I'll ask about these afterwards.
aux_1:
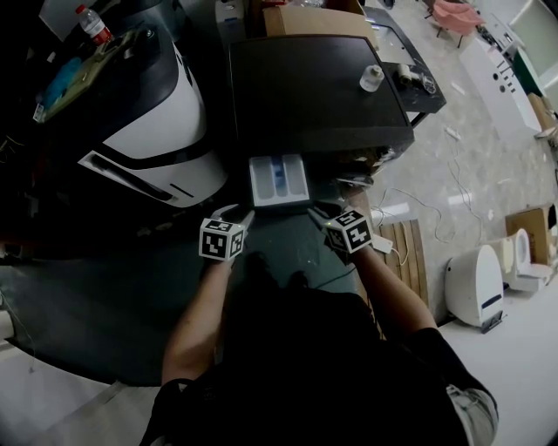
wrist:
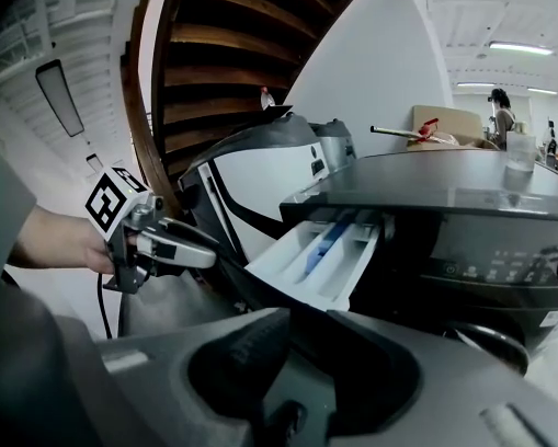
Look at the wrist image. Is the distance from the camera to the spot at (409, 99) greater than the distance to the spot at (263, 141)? yes
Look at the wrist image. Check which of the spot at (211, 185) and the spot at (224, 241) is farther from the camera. the spot at (224, 241)
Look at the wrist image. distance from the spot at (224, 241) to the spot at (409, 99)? 1749 millimetres
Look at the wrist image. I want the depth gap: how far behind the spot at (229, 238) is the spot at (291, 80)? 662 millimetres
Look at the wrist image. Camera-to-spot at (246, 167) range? 555 millimetres
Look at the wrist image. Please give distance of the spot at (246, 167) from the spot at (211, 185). 207 millimetres
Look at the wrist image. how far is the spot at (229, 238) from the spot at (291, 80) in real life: 1711 millimetres
